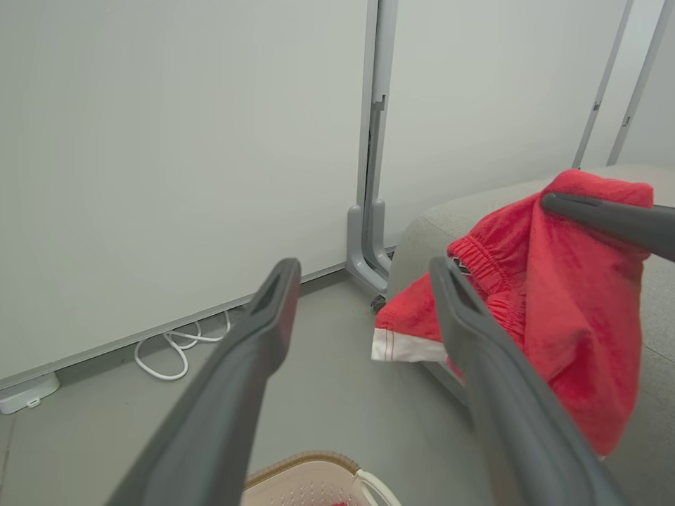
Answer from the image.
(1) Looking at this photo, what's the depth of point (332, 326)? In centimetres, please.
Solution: about 84.7 cm
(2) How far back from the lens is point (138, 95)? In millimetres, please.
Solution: about 543 mm
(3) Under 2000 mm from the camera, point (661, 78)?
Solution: yes
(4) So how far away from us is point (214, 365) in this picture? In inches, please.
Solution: about 2.9 in
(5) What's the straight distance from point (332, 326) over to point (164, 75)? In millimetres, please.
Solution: about 602 mm
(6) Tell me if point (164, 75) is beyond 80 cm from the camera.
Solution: no
